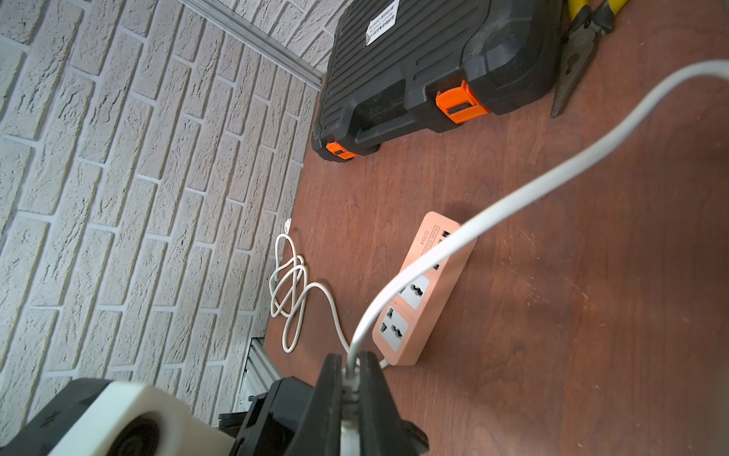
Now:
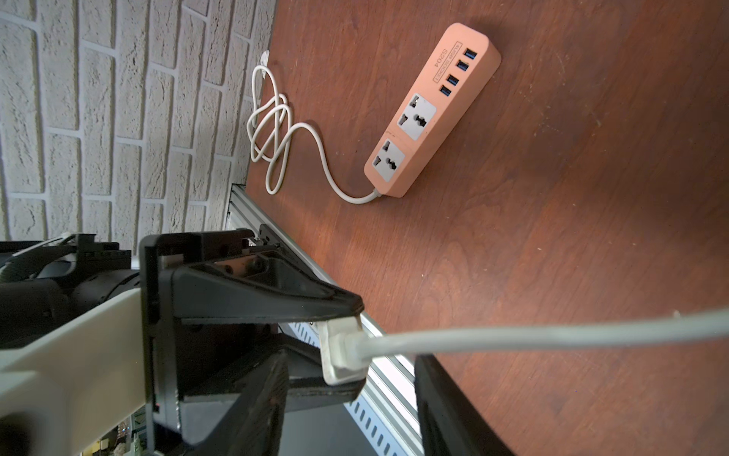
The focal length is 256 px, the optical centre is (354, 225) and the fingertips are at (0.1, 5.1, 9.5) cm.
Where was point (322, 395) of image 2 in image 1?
out of view
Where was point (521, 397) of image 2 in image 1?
out of view
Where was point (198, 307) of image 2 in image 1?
out of view
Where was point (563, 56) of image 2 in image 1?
[529, 234]
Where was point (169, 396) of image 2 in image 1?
out of view
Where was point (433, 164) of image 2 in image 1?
[439, 330]
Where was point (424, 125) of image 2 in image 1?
[421, 295]
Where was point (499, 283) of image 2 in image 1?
out of view
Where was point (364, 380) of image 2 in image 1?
out of view
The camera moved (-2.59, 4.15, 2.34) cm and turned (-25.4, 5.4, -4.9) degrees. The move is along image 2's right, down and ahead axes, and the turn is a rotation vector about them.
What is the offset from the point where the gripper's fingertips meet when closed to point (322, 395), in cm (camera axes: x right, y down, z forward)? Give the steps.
Match in image 1: out of view, so can't triangulate
Depth ≈ 11.2 cm
Right of the camera ≈ -1.4 cm
Down from the camera ≈ 6.9 cm
Offset = (right, down, depth) − fingertips = (-1.4, 6.9, 11.2) − (0.1, 5.1, 9.5) = (-1.5, 1.8, 1.7) cm
Between the fingers? no
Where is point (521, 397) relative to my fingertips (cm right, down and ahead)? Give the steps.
Match in image 1: out of view, so can't triangulate
Depth ≈ 21.6 cm
Right of the camera ≈ 14.1 cm
Down from the camera ≈ 13.6 cm
Offset = (right, down, depth) − fingertips = (14.1, 13.6, 21.6) − (0.1, 5.1, 9.5) = (14.0, 8.5, 12.1) cm
Between the fingers? no
